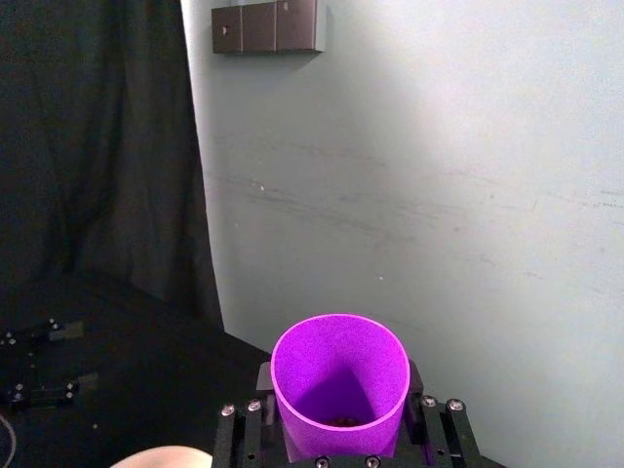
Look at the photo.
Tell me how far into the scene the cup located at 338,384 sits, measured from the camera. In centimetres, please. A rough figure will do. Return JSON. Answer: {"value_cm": 17}
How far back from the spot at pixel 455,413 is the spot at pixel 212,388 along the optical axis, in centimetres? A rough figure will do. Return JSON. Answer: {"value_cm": 41}
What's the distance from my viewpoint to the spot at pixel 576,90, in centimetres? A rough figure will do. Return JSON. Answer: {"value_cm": 54}
